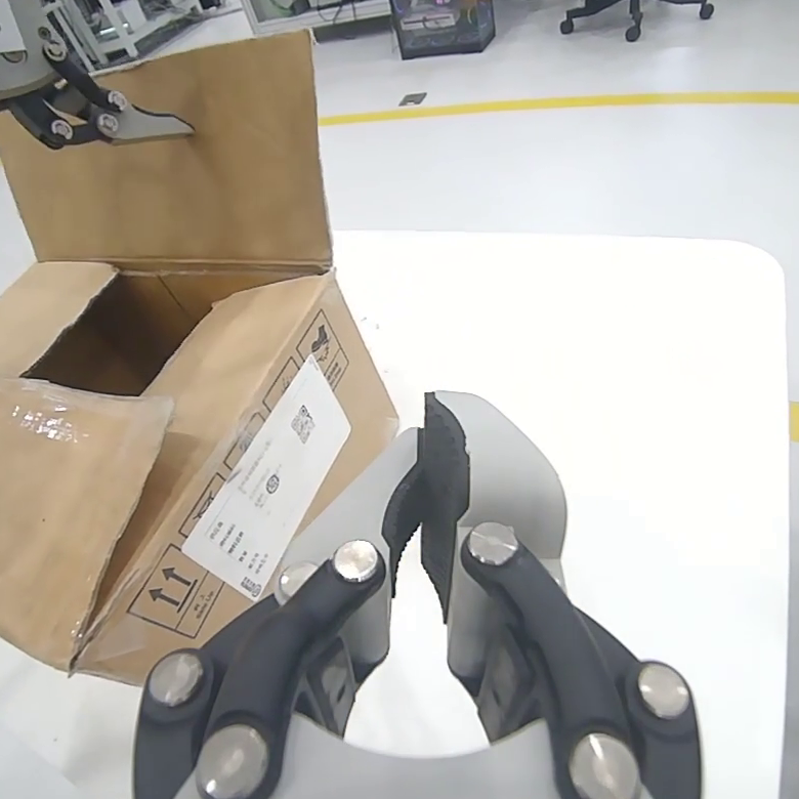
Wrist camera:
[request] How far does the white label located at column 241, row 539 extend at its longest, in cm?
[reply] 12.6 cm
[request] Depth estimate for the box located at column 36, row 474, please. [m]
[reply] 0.239 m
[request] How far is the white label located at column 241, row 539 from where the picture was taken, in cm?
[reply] 26.8 cm
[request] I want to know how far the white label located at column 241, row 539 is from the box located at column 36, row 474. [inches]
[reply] 4.1 in
